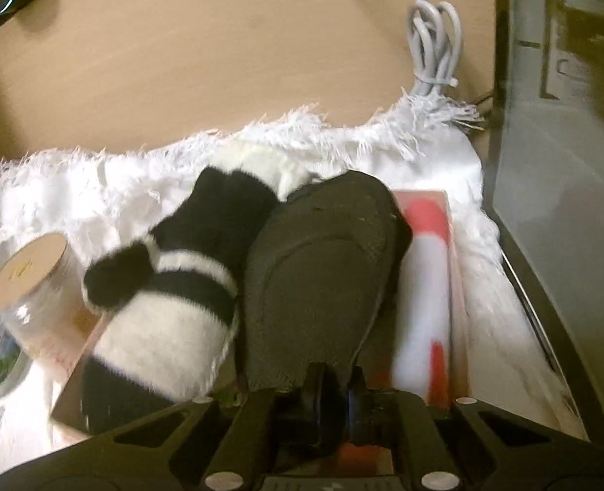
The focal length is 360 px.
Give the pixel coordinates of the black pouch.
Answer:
[323,270]

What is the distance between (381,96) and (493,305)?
19.8cm

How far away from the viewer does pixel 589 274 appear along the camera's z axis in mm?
147

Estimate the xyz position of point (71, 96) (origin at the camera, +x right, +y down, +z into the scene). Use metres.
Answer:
(-0.232, -0.156, 0.298)

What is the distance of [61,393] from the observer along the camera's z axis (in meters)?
0.143

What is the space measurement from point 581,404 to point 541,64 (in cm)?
19.7

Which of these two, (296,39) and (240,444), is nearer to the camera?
(240,444)

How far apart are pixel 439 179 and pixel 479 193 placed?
1.44 inches

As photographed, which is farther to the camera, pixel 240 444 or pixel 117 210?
pixel 117 210

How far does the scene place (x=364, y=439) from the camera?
0.085 metres

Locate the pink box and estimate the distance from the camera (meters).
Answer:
[431, 196], 0.228 meters

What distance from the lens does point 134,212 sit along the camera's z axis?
308 mm

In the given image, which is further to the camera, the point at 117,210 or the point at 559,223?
the point at 117,210

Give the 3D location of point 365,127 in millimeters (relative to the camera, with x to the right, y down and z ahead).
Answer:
(50, -98, 290)

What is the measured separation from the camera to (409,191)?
0.232 meters

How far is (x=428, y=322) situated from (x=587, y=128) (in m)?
0.132

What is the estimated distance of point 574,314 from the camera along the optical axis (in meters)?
0.159

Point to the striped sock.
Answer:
(171, 309)

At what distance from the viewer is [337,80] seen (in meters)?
0.297

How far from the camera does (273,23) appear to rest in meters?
0.268
